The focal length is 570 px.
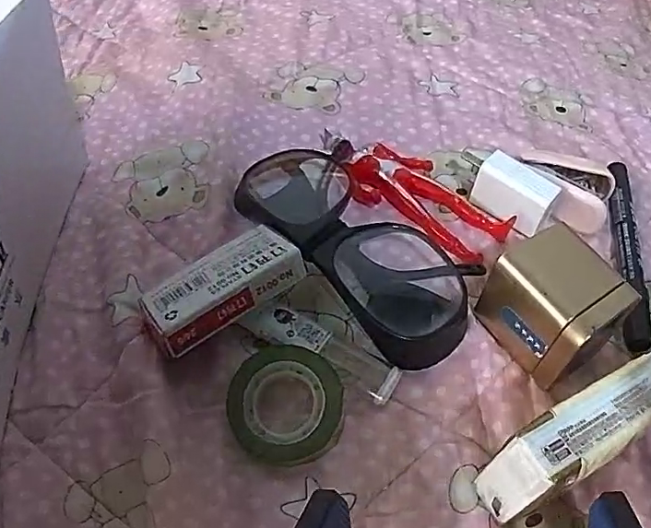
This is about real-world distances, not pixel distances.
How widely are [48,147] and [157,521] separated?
0.191 m

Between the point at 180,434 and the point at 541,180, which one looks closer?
the point at 180,434

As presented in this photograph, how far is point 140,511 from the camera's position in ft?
0.670

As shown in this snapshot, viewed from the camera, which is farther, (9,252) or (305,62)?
(305,62)

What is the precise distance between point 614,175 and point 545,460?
8.87 inches

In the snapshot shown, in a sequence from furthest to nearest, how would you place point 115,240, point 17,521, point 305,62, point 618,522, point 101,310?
point 305,62, point 115,240, point 101,310, point 17,521, point 618,522

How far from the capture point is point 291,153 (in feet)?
1.024

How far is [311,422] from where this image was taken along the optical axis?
221 millimetres

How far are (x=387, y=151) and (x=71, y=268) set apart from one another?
0.608 ft

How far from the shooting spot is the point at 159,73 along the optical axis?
0.380 m

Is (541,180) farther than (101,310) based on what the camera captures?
Yes

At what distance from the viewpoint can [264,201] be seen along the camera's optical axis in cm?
28.4

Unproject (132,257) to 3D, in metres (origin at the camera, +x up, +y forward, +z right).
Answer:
(0.006, 0.277, -0.099)

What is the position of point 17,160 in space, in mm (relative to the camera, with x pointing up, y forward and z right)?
(53, 236, -147)

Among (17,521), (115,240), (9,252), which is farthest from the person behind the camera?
(115,240)

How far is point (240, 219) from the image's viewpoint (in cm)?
29.5

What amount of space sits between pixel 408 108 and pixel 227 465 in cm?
24.9

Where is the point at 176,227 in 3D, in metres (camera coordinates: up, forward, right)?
(0.021, 0.292, -0.079)

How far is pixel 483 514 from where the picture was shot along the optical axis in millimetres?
202

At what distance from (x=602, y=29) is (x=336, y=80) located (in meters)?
0.292

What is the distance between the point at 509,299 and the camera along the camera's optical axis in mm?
233

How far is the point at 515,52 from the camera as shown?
0.423 m

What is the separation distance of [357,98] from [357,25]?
108mm
